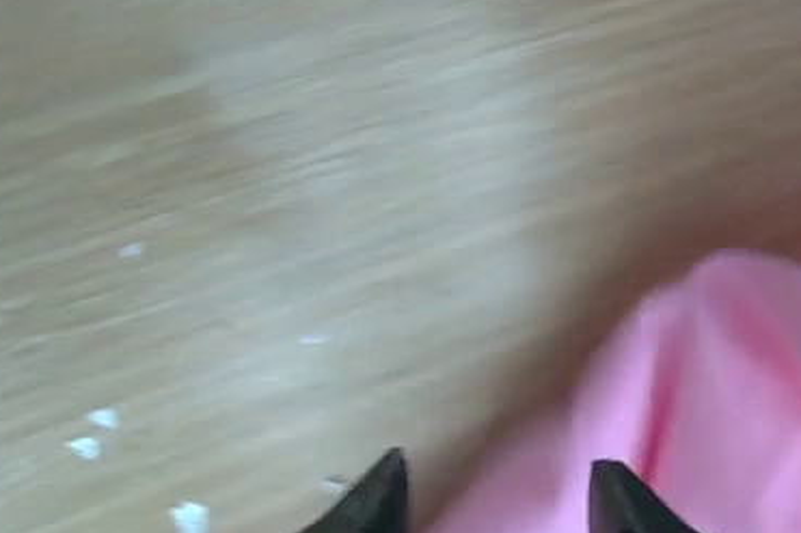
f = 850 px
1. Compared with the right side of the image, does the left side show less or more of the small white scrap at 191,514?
More.
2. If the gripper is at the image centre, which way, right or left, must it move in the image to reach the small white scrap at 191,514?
Left.
